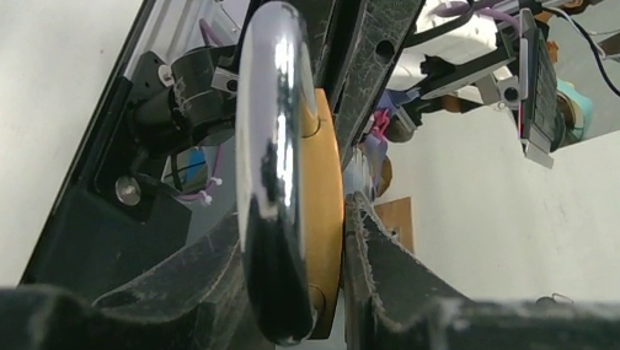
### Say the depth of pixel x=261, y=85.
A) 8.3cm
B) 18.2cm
A)

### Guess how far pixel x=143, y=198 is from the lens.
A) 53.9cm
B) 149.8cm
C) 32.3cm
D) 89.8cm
A)

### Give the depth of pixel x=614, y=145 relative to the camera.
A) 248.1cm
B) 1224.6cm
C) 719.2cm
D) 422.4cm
A)

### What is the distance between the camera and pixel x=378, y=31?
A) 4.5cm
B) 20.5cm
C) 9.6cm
B)

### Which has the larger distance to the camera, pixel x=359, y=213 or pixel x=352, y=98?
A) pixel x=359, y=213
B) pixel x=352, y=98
B)

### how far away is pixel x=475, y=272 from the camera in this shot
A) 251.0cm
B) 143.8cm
A)

